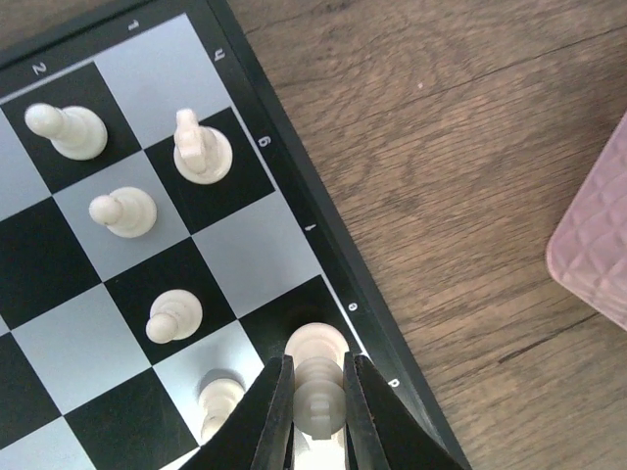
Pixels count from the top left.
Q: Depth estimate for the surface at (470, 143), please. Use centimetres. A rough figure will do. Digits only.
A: 15
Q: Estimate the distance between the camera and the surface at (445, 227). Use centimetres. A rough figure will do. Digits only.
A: 15
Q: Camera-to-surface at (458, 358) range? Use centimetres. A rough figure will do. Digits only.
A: 16
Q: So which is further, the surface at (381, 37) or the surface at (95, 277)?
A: surface at (381, 37)
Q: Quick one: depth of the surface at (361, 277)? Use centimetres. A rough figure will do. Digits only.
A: 13
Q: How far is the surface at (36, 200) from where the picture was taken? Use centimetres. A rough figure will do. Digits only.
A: 12
